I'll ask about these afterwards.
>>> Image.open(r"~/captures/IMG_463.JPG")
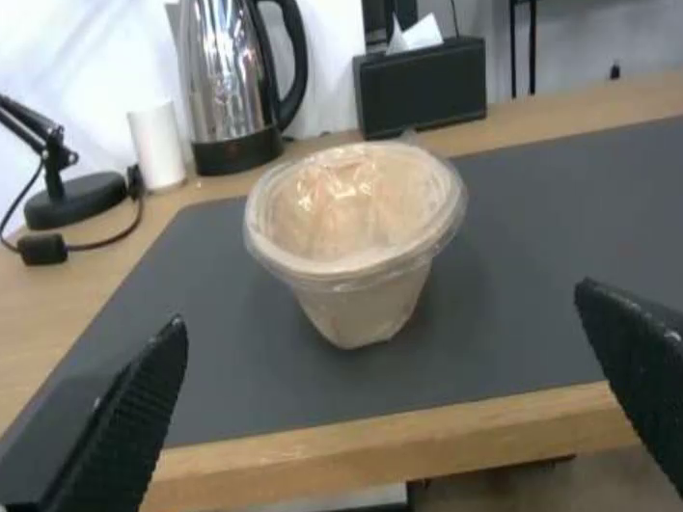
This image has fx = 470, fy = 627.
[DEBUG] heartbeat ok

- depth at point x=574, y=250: 0.359 meters.
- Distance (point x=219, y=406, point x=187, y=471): 0.045 meters.
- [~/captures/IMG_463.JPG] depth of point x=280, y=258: 0.249 meters.
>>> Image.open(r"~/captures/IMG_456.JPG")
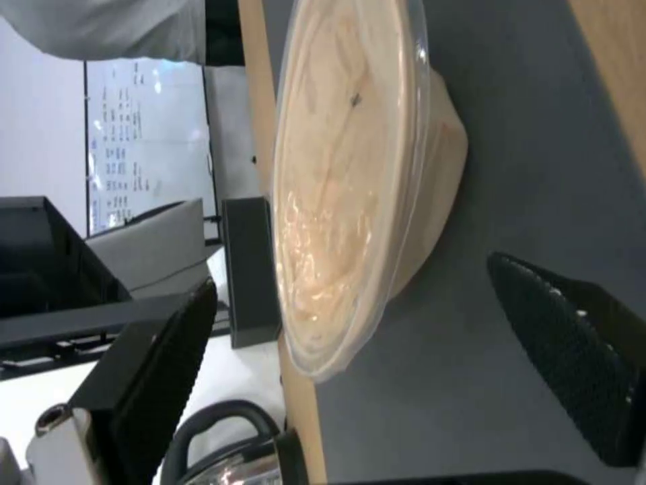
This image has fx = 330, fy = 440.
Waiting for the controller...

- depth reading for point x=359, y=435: 0.309 meters.
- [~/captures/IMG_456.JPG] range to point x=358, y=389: 0.301 meters.
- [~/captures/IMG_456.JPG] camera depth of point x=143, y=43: 1.119 meters.
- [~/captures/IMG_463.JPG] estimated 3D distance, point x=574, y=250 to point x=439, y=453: 0.195 meters.
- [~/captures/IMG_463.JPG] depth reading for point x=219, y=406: 0.287 meters.
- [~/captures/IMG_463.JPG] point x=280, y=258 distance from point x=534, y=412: 0.142 meters.
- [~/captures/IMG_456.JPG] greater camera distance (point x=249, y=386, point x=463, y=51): Point x=249, y=386.
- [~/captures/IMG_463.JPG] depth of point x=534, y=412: 0.232 meters.
